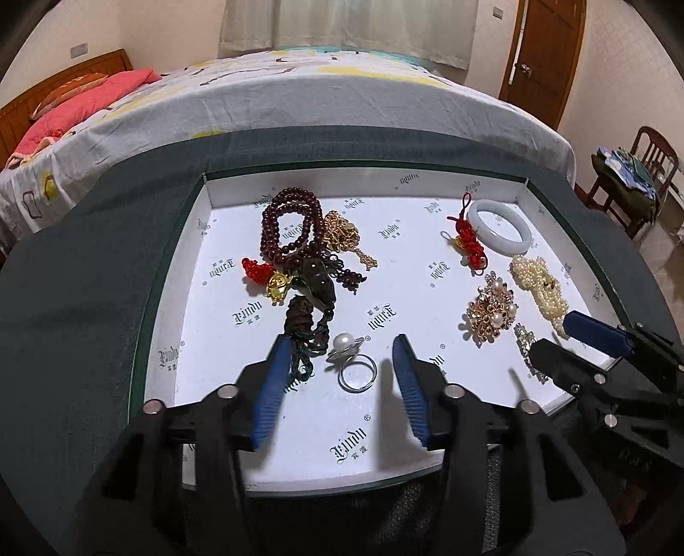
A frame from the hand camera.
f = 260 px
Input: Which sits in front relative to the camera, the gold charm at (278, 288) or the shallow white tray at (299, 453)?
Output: shallow white tray
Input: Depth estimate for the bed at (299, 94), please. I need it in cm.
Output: 36.1
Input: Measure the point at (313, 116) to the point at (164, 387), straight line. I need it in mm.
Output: 431
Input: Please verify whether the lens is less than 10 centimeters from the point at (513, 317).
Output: nope
